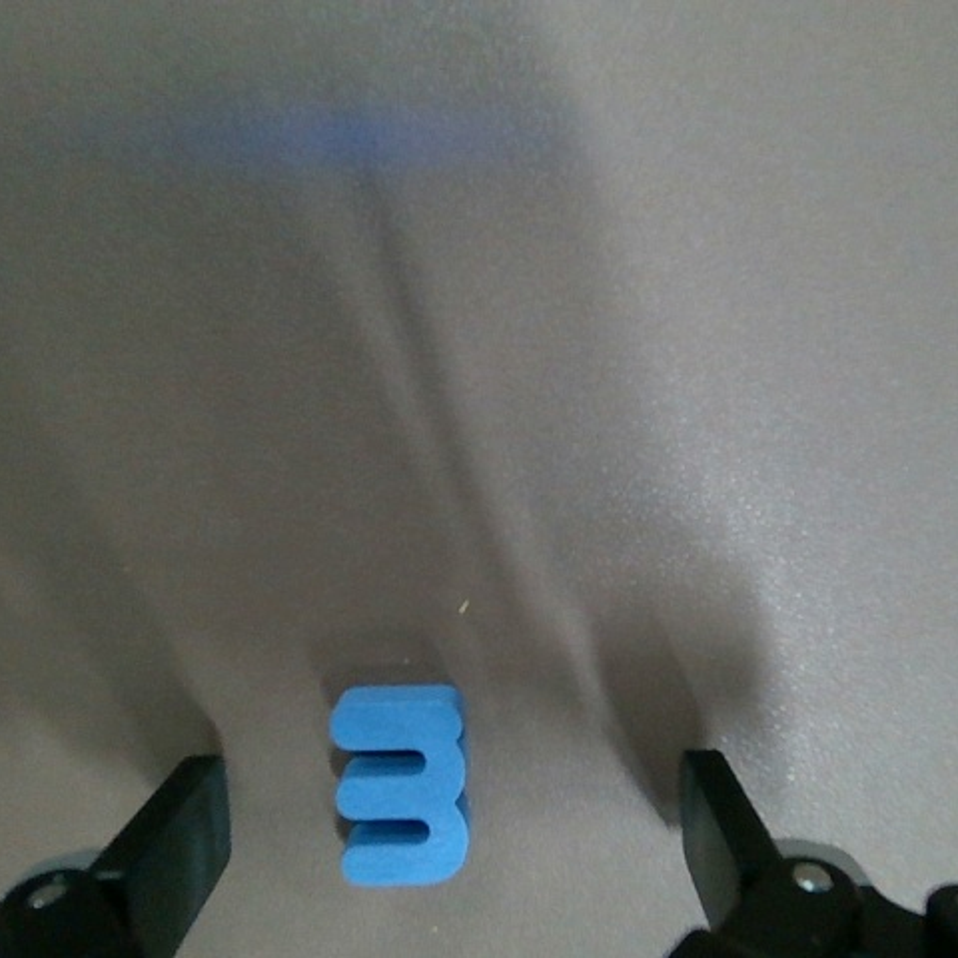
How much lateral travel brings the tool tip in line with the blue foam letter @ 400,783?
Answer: Left: 0.9 centimeters.
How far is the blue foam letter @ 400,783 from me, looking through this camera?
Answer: Approx. 14.1 centimeters.
